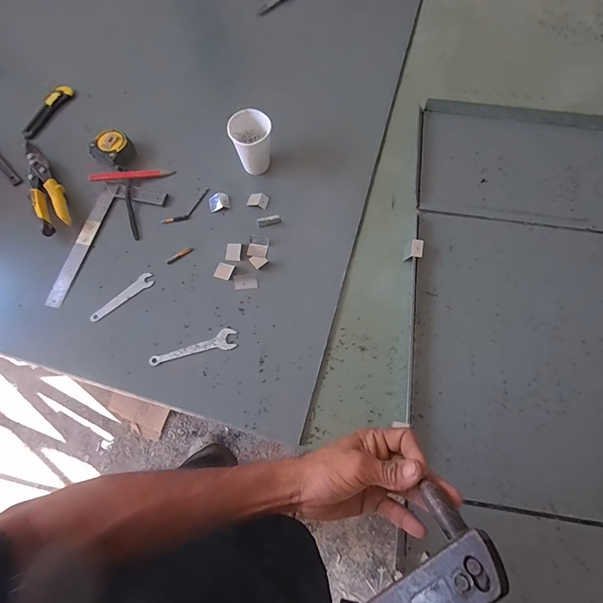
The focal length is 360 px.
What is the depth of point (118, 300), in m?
0.587
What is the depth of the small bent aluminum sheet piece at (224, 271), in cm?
59.9
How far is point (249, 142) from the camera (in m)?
0.602
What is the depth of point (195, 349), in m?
0.552
